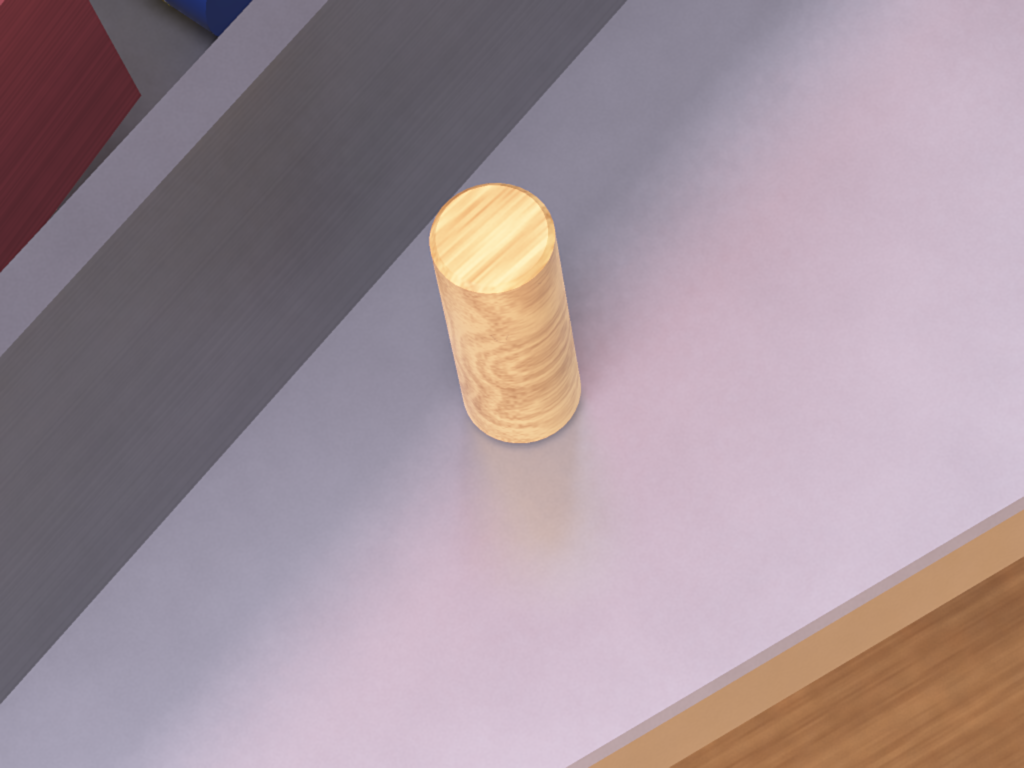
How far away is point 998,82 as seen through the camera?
3.627 ft

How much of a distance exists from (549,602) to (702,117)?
5.24 inches

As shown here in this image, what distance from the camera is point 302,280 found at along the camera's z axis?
3.480ft

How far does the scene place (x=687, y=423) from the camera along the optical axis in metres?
1.071

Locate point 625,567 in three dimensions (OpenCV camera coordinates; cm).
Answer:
(2.6, 4.2, 105.5)

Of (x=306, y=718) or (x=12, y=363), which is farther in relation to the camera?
(x=306, y=718)

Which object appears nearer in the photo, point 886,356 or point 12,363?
point 12,363

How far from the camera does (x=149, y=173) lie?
97.5cm

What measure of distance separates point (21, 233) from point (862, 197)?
0.676ft

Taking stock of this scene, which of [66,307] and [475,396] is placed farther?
[475,396]

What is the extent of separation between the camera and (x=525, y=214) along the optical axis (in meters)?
1.012

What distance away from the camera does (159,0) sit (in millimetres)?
1135

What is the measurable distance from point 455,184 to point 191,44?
0.079 meters

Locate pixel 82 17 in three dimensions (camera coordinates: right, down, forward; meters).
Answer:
(-0.095, -0.081, 1.015)

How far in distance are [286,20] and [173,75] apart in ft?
0.455

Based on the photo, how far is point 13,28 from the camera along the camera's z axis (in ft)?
3.266

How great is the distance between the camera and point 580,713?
3.411 feet
